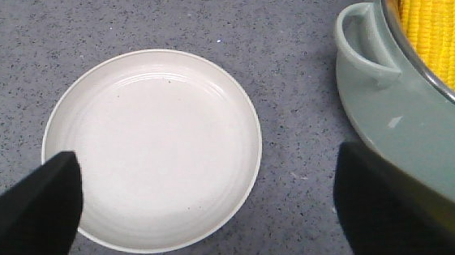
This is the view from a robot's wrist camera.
- In this shot, which object is closer to the gripper's fingertips, the pot at (417, 125) or the corn?
= pot
- If the gripper's fingertips can go 0.2 meters, is the bare white plate at (160, 125) close enough to reach in a straight line? Reply YES or NO.
= NO.
